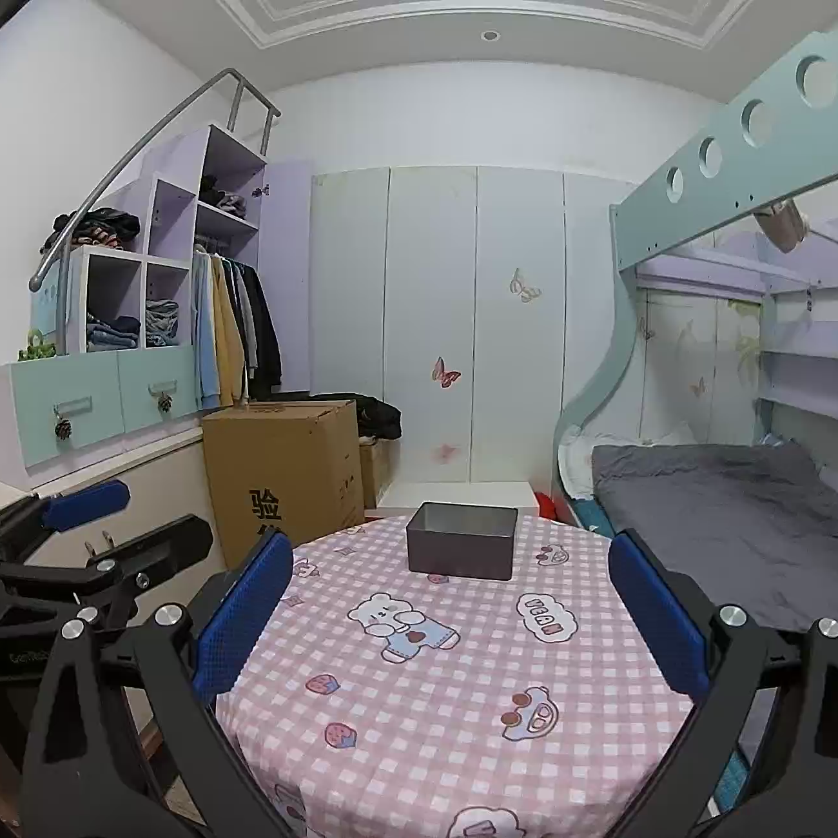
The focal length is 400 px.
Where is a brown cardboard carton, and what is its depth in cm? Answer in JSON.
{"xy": [283, 471], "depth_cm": 107.2}
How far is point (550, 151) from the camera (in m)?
1.51
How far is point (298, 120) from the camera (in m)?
1.52
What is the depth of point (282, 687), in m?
0.29
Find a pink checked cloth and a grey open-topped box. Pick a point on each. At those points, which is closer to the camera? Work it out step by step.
Pink checked cloth: pixel (451, 697), depth ~ 29.4 cm
Grey open-topped box: pixel (462, 540), depth ~ 49.3 cm
Compare the depths: 29.4 < 49.3
Answer: pink checked cloth
